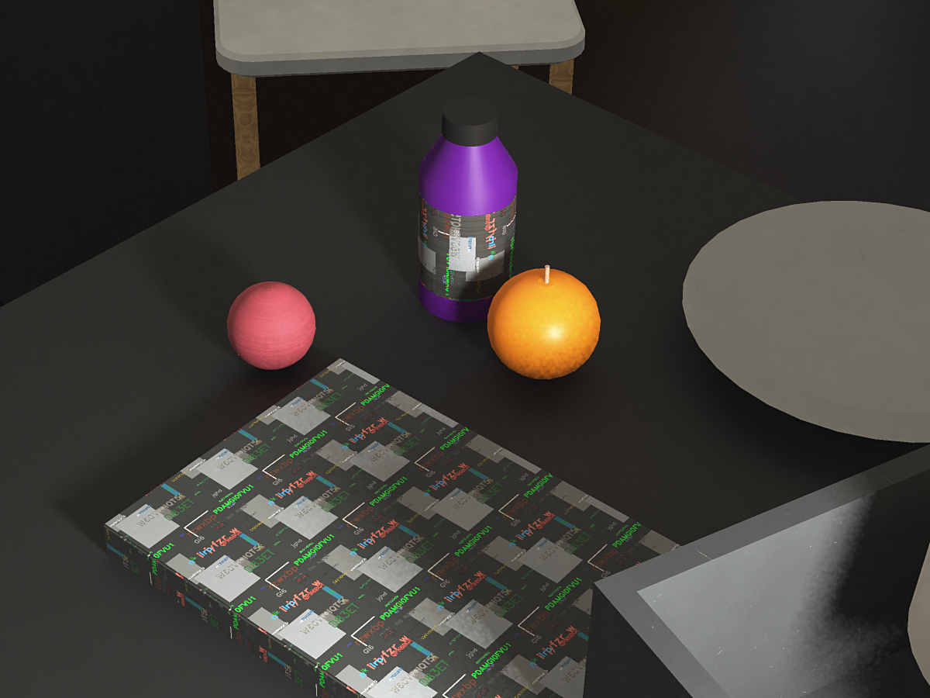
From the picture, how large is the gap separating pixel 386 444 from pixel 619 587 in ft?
0.786

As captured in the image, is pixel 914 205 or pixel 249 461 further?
pixel 914 205

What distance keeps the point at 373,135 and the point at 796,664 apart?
517 millimetres

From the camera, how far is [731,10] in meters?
3.218

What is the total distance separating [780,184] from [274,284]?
1902mm

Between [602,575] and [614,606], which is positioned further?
[602,575]

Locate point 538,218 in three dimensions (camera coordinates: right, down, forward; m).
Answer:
(0.045, -0.080, 1.126)

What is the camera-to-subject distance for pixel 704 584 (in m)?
0.736

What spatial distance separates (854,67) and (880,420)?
2.203 m

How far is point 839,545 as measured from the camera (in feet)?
2.534

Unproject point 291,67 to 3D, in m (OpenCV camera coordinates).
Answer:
(-0.201, -0.327, 2.146)

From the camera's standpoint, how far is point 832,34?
10.364ft

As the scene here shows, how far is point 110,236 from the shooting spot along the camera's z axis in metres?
2.530

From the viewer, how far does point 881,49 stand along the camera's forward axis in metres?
3.123

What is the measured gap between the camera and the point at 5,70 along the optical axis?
2.261m

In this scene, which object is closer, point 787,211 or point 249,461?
point 249,461

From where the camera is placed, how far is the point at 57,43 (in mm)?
2306
